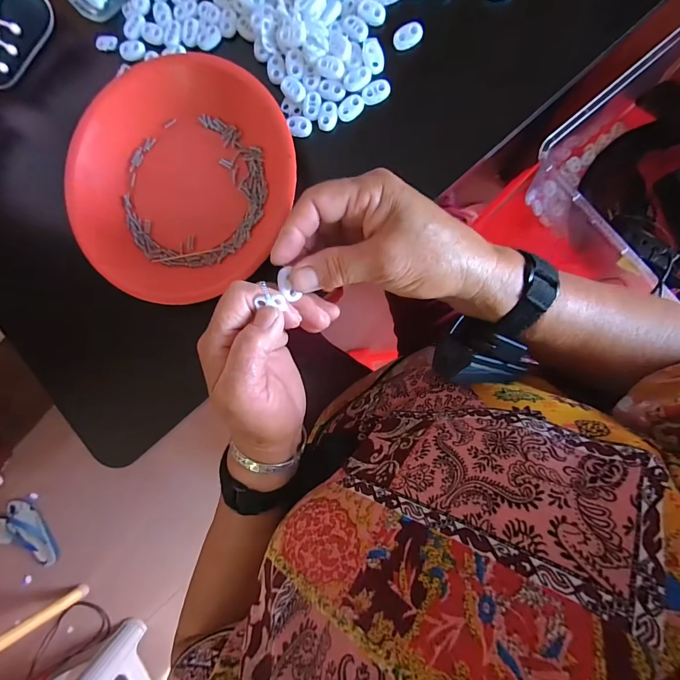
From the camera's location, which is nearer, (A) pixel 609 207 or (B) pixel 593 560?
(B) pixel 593 560

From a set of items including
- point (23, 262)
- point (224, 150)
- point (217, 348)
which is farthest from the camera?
point (23, 262)

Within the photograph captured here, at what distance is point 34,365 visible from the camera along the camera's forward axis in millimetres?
390

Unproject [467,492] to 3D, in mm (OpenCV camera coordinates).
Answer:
(68, 82, 199)

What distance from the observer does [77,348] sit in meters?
0.42

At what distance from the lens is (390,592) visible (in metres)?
0.18

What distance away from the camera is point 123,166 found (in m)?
0.33

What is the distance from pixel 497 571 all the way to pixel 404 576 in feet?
0.14

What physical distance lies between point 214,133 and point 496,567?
364 mm

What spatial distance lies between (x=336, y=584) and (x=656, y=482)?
0.16 meters

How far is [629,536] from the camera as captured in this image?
0.15 m

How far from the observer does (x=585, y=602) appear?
14.0 centimetres

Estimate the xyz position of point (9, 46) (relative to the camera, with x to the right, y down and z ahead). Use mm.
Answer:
(-286, -254, 321)

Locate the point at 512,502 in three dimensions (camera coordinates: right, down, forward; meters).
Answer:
(0.085, 0.080, 0.182)

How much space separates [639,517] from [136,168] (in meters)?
0.42

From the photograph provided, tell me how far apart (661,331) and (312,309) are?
0.768 feet

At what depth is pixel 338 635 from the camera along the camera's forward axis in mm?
173

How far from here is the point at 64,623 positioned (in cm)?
116.3

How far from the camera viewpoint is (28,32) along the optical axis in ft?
1.06

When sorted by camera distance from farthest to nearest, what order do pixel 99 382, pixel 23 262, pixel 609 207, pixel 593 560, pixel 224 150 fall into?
pixel 609 207, pixel 99 382, pixel 23 262, pixel 224 150, pixel 593 560

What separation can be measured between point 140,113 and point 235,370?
0.27m

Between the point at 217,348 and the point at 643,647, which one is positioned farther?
the point at 217,348

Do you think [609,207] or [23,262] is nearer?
[23,262]
